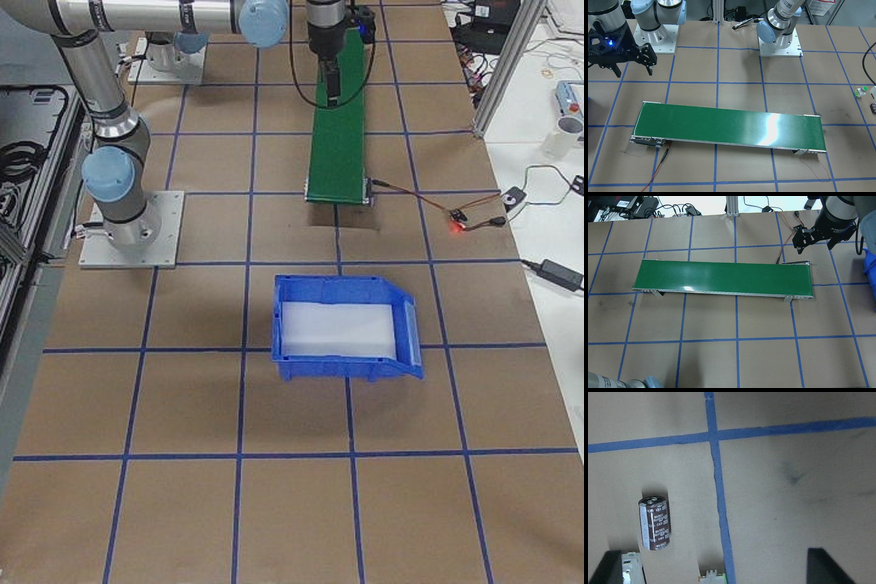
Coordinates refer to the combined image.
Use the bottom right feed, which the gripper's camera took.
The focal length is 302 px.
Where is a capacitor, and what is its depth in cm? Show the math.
Location: (654, 522)
Edge pixels: (652, 491), (657, 550)
Span in pixels = sqrt((657 - 652)**2 + (550 - 491)**2) = 59 px
Physical span ~ 6.4 cm
Depth = focal length * physical span / span in pixels = 302 * 6.4 / 59 = 32.8 cm
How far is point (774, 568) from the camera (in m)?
0.342
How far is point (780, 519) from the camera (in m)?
0.332
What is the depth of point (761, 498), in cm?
33.0
